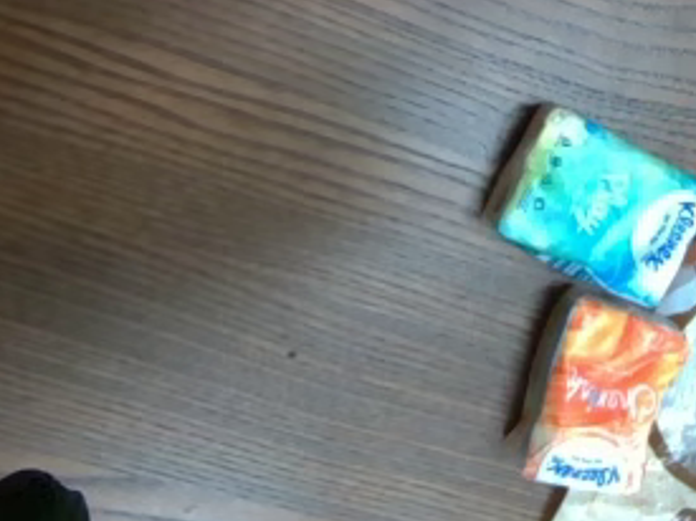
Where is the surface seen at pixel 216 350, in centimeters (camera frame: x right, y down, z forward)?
(-5.0, 3.5, 33.2)

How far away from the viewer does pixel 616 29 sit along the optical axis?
1.015 ft

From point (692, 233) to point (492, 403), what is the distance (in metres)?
0.108

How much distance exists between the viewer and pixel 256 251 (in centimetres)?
32.3

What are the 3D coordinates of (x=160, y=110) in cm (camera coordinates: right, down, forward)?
(-6.7, -5.5, 31.1)

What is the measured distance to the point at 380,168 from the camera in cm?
31.8

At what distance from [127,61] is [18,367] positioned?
0.122m

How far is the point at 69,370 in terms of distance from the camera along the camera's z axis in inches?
13.04

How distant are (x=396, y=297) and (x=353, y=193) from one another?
45mm

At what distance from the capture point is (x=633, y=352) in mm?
309

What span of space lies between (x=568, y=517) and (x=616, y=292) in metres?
0.104

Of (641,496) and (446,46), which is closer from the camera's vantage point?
(446,46)

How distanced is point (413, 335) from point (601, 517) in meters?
0.111

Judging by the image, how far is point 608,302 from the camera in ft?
1.019

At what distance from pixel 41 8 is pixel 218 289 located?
11.7cm

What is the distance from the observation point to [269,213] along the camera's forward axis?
0.320m

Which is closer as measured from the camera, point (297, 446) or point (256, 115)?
point (256, 115)

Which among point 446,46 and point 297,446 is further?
point 297,446

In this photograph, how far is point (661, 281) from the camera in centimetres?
30.1

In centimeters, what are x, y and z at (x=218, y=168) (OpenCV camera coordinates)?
(-4.7, -3.5, 31.6)

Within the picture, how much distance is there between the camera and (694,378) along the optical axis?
0.317 meters
